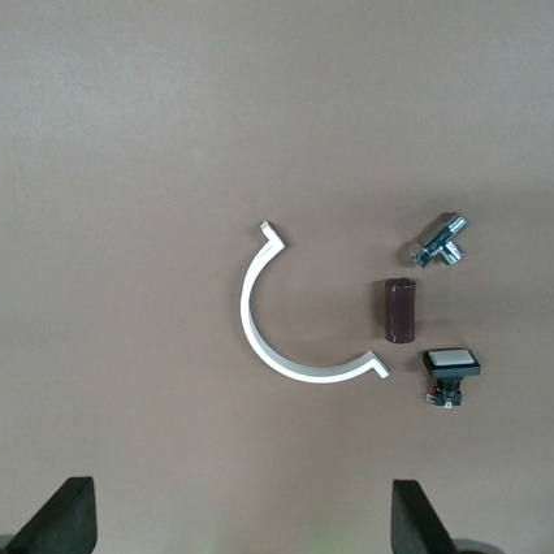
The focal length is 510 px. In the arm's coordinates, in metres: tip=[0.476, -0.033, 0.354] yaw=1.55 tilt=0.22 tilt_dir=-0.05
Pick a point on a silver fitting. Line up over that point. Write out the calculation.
Silver fitting: pixel (438, 239)
Going straight down, the gripper lands at: (265, 271)
Error right in the image ~ 0.167 m
Error up in the image ~ 0.031 m
Image right, in the arm's axes = (cos(yaw), sin(yaw)) = (cos(1.55), sin(1.55)) = (0.021, 1.000)
Image up, in the arm's axes = (-sin(yaw), cos(yaw)) = (-1.000, 0.021)
Move = error right * image right + error up * image up = 0.167 * (0.021, 1.000) + 0.031 * (-1.000, 0.021) = (-0.027, 0.168) m
Goal = tip + move = (0.476, -0.033) + (-0.027, 0.168) = (0.449, 0.135) m
Length of the move = sqrt((-0.027)**2 + 0.168**2) = 0.170 m
Lined up to begin with (within 0.02 m)? 0.170 >= 0.02, so no
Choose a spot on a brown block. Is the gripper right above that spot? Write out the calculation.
Brown block: pixel (399, 308)
Going straight down, the gripper lands at: (265, 271)
Error right in the image ~ 0.133 m
Error up in the image ~ -0.036 m
Image right, in the arm's axes = (cos(yaw), sin(yaw)) = (cos(1.55), sin(1.55)) = (0.021, 1.000)
Image up, in the arm's axes = (-sin(yaw), cos(yaw)) = (-1.000, 0.021)
Move = error right * image right + error up * image up = 0.133 * (0.021, 1.000) + (-0.036) * (-1.000, 0.021) = (0.039, 0.132) m
Goal = tip + move = (0.476, -0.033) + (0.039, 0.132) = (0.515, 0.099) m
Length of the move = sqrt(0.039**2 + 0.132**2) = 0.138 m
Lined up (within 0.02 m)? 0.138 >= 0.02, so no
